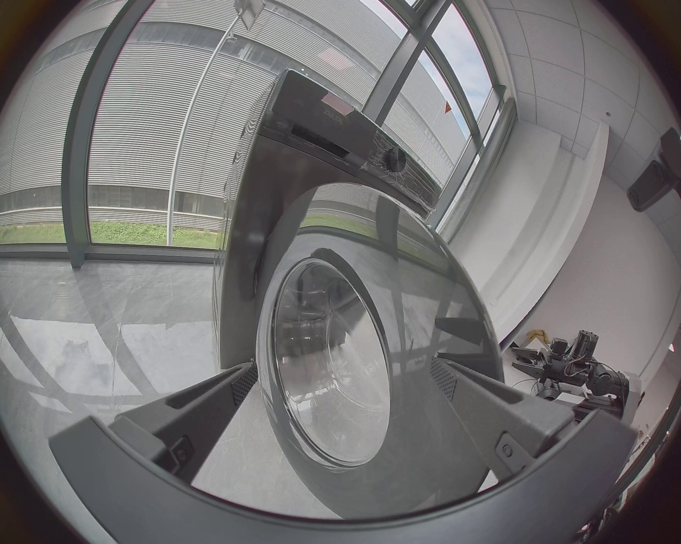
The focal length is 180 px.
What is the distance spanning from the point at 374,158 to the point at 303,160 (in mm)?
153

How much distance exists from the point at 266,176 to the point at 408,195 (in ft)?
1.22

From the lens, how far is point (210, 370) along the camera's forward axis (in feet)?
1.69

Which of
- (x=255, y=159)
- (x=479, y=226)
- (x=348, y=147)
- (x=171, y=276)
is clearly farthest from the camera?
(x=479, y=226)

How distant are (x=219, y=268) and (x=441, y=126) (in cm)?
199.7

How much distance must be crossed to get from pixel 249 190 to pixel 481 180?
2.57 meters

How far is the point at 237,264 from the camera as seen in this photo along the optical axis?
34.9cm

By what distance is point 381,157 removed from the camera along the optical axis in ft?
1.17

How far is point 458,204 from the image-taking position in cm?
196.0

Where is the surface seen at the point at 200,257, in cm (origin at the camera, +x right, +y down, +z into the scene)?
(-80.8, -8.2, 91.5)

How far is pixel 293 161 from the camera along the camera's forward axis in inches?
11.23

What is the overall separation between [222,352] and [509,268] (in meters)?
2.95

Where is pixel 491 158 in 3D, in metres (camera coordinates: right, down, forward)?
(1.868, -1.393, 1.631)

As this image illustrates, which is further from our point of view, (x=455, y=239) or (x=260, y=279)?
(x=455, y=239)

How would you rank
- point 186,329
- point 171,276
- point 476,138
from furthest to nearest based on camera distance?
1. point 476,138
2. point 171,276
3. point 186,329

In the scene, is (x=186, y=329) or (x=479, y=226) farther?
(x=479, y=226)

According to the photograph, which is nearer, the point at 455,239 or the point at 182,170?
the point at 182,170

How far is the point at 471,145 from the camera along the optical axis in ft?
5.29

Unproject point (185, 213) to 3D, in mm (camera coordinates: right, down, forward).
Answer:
(-831, -316, 790)

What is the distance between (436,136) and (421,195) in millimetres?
1451

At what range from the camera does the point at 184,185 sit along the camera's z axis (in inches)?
27.95

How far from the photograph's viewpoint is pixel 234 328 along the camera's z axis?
447mm

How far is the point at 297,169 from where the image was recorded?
11.75 inches
